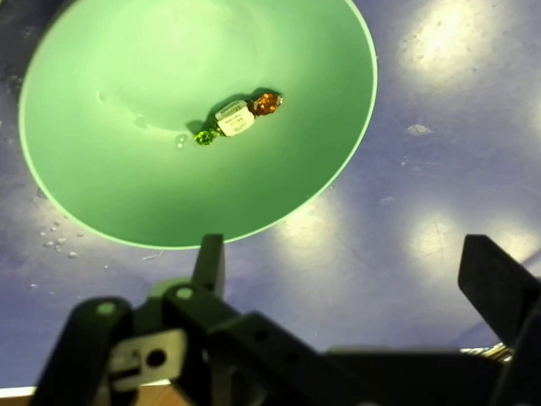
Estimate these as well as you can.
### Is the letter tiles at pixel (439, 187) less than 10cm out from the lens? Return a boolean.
No letter tiles in this image.

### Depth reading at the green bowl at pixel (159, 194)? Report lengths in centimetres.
26.9cm.

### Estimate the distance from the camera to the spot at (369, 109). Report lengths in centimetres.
22.9cm.

